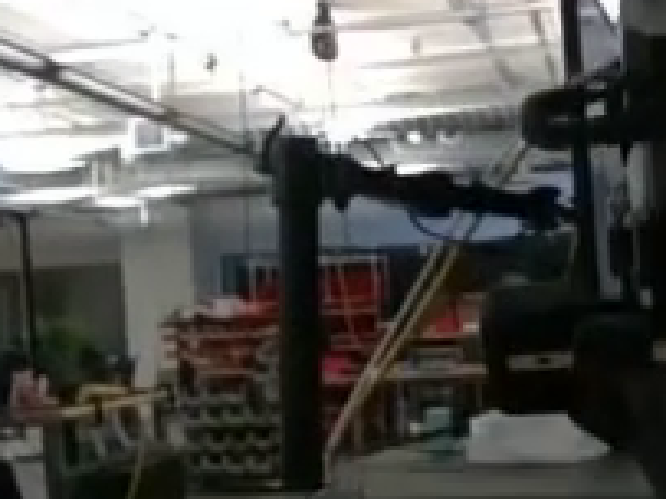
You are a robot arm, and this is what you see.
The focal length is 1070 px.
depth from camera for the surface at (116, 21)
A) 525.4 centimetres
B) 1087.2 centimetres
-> A
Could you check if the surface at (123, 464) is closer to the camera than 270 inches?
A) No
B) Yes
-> B
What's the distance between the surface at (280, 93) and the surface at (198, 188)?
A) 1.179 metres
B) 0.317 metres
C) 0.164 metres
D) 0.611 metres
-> D
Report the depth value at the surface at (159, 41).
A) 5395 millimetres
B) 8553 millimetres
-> A
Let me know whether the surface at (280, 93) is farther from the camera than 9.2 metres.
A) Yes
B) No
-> B
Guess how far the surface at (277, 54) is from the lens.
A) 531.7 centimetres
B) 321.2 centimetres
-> A
